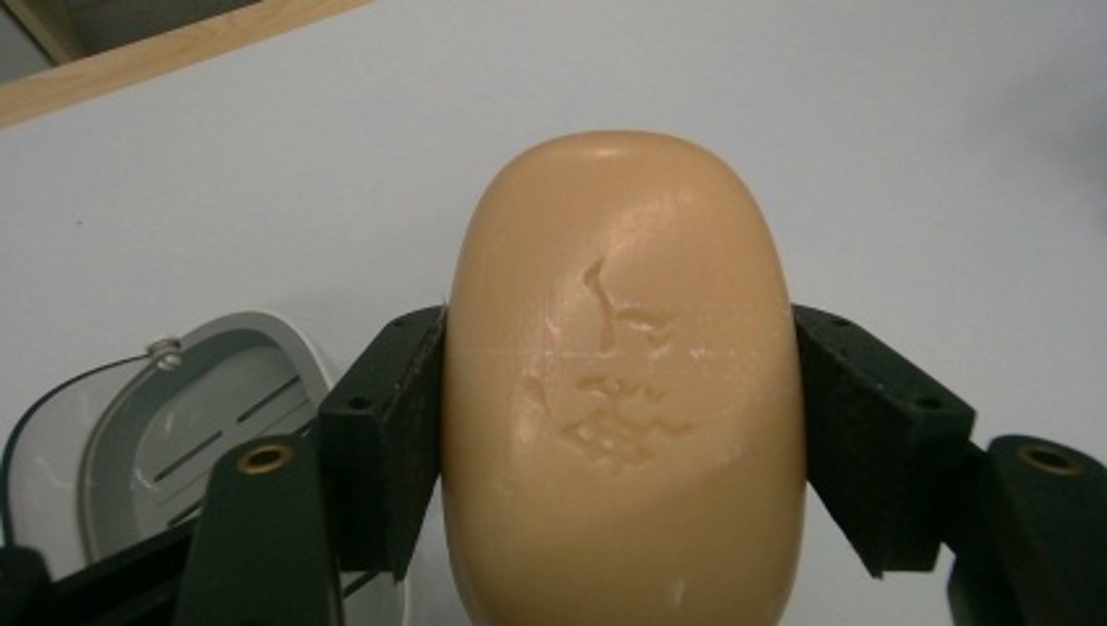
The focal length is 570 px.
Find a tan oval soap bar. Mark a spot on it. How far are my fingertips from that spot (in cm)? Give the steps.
Where the fingertips would meet: pixel (602, 350), depth ≈ 11.4 cm
Tan oval soap bar: pixel (625, 410), depth ≈ 7.1 cm
Forward = object depth - fingertip depth = 7.1 - 11.4 = -4.3 cm
Right of the fingertips ≈ -0.1 cm
Down from the fingertips ≈ 0.5 cm
Distance = √(forward² + right² + down²) = √((-4.3)² + (-0.1)² + 0.5²) = 4.3 cm
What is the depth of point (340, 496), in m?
0.066
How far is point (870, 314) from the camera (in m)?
0.241
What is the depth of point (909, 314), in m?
0.241
